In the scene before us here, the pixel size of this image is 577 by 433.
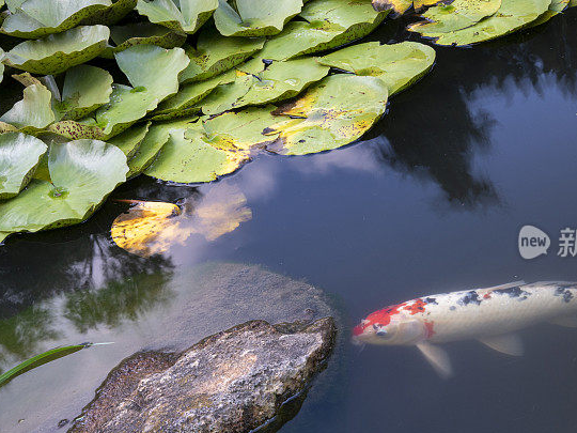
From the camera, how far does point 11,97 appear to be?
14.7 feet

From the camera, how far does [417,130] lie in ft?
12.8

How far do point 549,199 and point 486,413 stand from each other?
1259 mm

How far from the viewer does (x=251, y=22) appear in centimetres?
458

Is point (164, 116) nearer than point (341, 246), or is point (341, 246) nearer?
point (341, 246)

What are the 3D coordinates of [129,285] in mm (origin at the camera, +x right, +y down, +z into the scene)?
(-763, 336, 3248)

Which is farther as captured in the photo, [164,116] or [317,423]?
[164,116]

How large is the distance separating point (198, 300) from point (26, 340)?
794 mm

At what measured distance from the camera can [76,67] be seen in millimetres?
4253

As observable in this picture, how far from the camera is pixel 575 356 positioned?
2.50m

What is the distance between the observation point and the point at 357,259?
3.09 metres

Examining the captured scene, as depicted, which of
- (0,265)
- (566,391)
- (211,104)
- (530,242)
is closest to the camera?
(566,391)

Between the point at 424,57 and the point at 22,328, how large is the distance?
112 inches

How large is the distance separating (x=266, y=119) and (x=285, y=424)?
2084 mm

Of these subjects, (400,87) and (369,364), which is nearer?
(369,364)

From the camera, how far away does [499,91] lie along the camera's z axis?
13.6ft

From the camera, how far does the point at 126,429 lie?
239 centimetres

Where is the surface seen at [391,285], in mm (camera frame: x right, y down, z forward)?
(456, 307, 2914)

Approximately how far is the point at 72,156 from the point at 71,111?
17.4 inches

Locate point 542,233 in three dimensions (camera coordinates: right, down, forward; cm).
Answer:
(116, 8, 298)

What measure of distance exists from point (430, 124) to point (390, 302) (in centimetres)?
150

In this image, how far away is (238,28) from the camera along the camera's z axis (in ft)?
14.8

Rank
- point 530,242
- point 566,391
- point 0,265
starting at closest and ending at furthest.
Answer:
1. point 566,391
2. point 530,242
3. point 0,265
